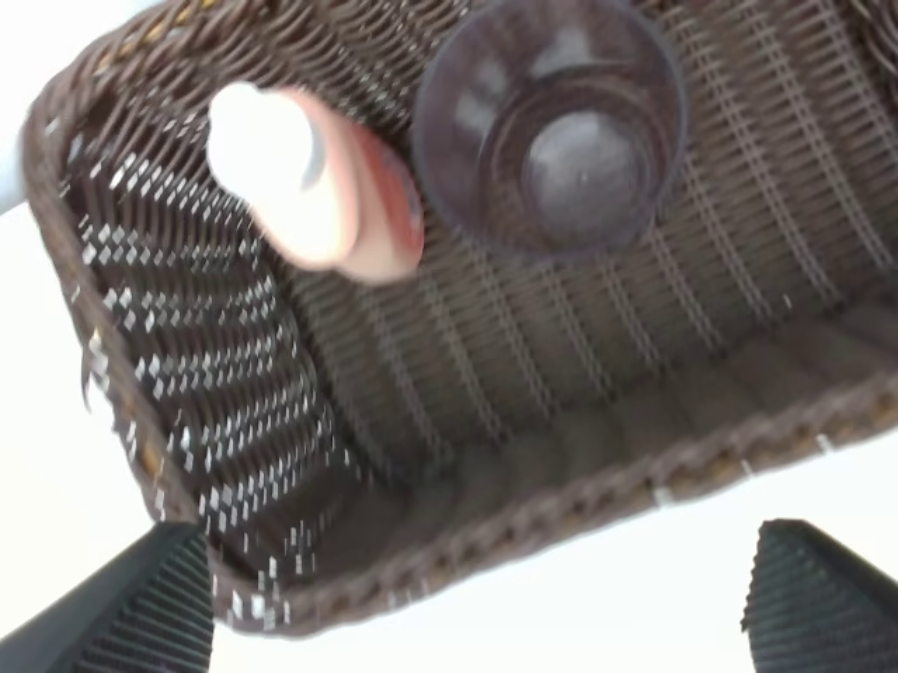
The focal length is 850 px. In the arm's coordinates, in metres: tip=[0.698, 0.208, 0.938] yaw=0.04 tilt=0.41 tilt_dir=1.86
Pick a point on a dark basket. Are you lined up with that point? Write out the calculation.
Dark basket: at (369, 447)
Spot straight below the gripper: (521, 415)
Offset right in the image ≈ -0.061 m
Offset up in the image ≈ -0.014 m
Image right, in the arm's axes = (cos(yaw), sin(yaw)) = (cos(0.04), sin(0.04)) = (0.999, 0.040)
Image up, in the arm's axes = (-sin(yaw), cos(yaw)) = (-0.040, 0.999)
Move = offset right × image right + offset up × image up = -0.061 × (0.999, 0.040) + (-0.014) × (-0.040, 0.999) = (-0.060, -0.016) m
Target = tip + move = (0.698, 0.208) + (-0.060, -0.016) = (0.638, 0.192) m
Length of the move = √((-0.060)² + (-0.016)²) = 0.062 m
Lined up (within 0.02 m)? 0.062 ≥ 0.02, so no
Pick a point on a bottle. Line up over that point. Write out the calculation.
Bottle: at (331, 196)
Spot straight below the gripper: (521, 415)
Offset right in the image ≈ -0.052 m
Offset up in the image ≈ 0.071 m
Image right, in the arm's axes = (cos(yaw), sin(yaw)) = (cos(0.04), sin(0.04)) = (0.999, 0.040)
Image up, in the arm's axes = (-sin(yaw), cos(yaw)) = (-0.040, 0.999)
Move = offset right × image right + offset up × image up = -0.052 × (0.999, 0.040) + 0.071 × (-0.040, 0.999) = (-0.055, 0.069) m
Target = tip + move = (0.698, 0.208) + (-0.055, 0.069) = (0.643, 0.277) m
Length of the move = √((-0.055)² + 0.069²) = 0.088 m
Lined up already (within 0.02 m)? 0.088 ≥ 0.02, so no
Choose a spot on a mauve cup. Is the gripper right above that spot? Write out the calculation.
Mauve cup: at (550, 122)
Spot straight below the gripper: (521, 415)
Offset right in the image ≈ 0.011 m
Offset up in the image ≈ 0.111 m
Image right, in the arm's axes = (cos(yaw), sin(yaw)) = (cos(0.04), sin(0.04)) = (0.999, 0.040)
Image up, in the arm's axes = (-sin(yaw), cos(yaw)) = (-0.040, 0.999)
Move = offset right × image right + offset up × image up = 0.011 × (0.999, 0.040) + 0.111 × (-0.040, 0.999) = (0.007, 0.111) m
Target = tip + move = (0.698, 0.208) + (0.007, 0.111) = (0.705, 0.319) m
Length of the move = √(0.007² + 0.111²) = 0.111 m
Lined up (within 0.02 m)? 0.111 ≥ 0.02, so no
